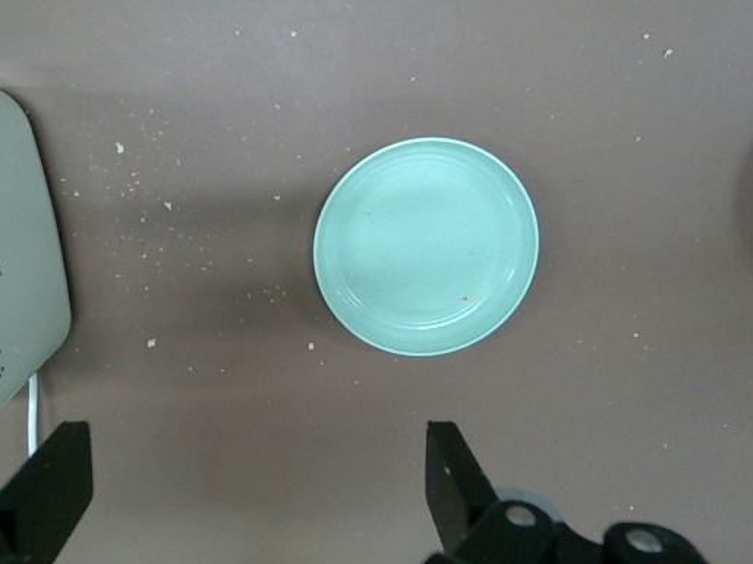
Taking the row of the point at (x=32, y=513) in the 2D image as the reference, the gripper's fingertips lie above it.
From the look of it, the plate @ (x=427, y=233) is 0.514 meters from the camera.
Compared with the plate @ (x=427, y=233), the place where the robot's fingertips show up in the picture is lower.
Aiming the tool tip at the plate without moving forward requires 0.128 meters to the right and 0.018 meters up.
